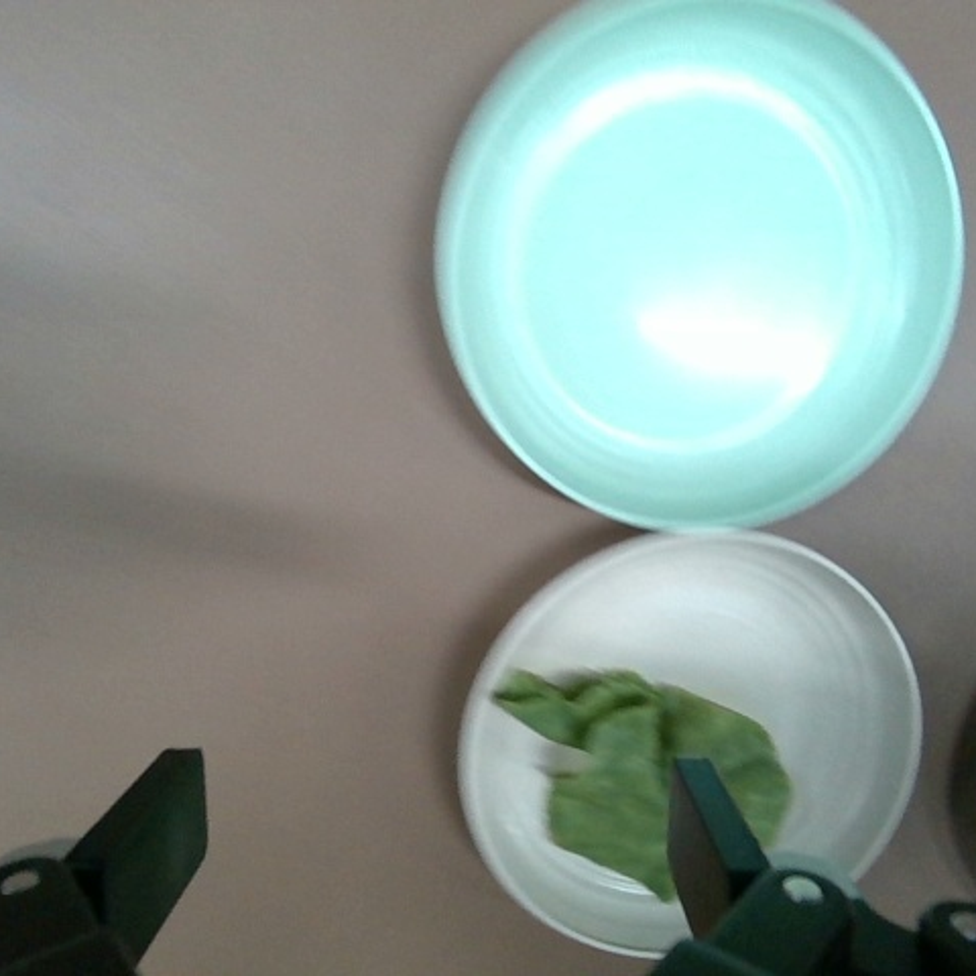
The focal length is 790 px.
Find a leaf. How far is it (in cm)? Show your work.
Position in the image: (645, 773)
Edges: (595, 863), (670, 687)
Size in the image = sqrt((670 - 595)**2 + (863 - 687)**2) = 191 px
Actual size ~ 8.8 cm
Distance = focal length * actual size / size in the image = 790 * 8.8 / 191 = 36.4 cm
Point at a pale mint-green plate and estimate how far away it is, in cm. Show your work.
Position in the image: (704, 265)
Edges: (436, 264), (962, 264)
Size in the image = 962 - 436 = 526 px
Actual size ~ 20.6 cm
Distance = focal length * actual size / size in the image = 790 * 20.6 / 526 = 30.9 cm
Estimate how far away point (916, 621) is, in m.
0.355
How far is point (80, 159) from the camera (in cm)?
29.1
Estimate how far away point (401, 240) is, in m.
0.306
